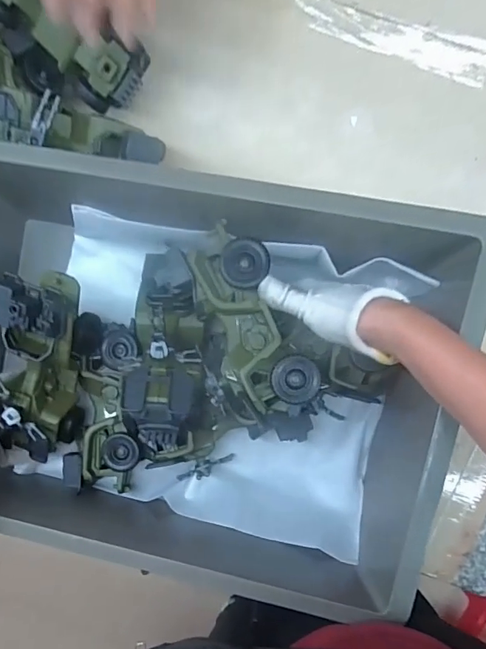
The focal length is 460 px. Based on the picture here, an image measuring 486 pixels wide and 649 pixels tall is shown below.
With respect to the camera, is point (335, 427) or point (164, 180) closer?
point (164, 180)

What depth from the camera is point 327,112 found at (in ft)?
2.053

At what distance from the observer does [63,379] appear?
50.0cm

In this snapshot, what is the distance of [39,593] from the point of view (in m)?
1.312

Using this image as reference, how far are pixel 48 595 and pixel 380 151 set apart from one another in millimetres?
1519

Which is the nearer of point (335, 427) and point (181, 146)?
point (335, 427)

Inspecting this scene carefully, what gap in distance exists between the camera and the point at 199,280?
17.10 inches

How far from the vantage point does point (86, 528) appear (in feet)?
1.629

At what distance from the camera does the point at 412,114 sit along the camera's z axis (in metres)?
0.615

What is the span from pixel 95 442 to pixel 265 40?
1.698 feet

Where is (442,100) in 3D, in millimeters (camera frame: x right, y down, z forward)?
(218, -236, 613)

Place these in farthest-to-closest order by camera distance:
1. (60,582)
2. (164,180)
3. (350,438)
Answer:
(60,582), (350,438), (164,180)

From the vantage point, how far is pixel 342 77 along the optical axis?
62.5 cm

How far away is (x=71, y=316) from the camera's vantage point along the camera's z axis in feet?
1.439

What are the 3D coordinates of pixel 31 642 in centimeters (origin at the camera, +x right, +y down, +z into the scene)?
(-67.8, 102.2, 125.3)

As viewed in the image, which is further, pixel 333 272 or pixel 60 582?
pixel 60 582

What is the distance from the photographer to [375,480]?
0.519 m

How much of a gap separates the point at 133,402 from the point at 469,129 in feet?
1.604

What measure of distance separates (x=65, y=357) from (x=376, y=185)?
0.412m

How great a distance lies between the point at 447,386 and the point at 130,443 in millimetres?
316

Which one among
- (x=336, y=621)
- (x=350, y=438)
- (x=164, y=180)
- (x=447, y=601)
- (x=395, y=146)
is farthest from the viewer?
(x=447, y=601)

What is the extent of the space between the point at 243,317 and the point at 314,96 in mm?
317

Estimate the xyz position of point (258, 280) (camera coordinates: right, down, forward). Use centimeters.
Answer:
(1.1, -3.2, 43.7)
